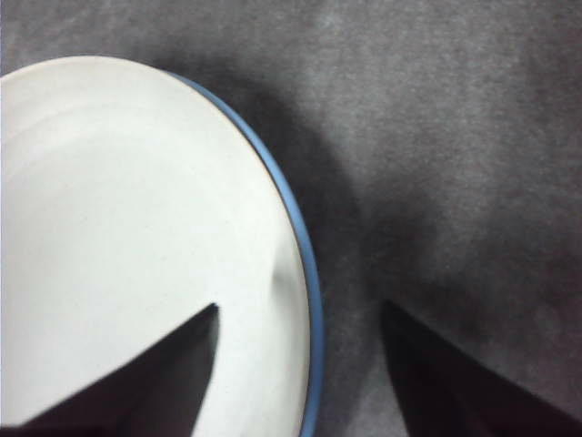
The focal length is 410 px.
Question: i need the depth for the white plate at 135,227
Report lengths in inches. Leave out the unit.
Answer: 6.7

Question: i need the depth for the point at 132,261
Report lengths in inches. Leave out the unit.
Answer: 6.6

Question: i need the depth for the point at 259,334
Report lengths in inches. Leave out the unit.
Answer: 5.5

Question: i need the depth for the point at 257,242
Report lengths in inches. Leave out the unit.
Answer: 5.5

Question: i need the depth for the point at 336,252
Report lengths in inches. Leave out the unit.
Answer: 5.7

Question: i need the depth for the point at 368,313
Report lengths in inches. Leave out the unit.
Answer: 5.4

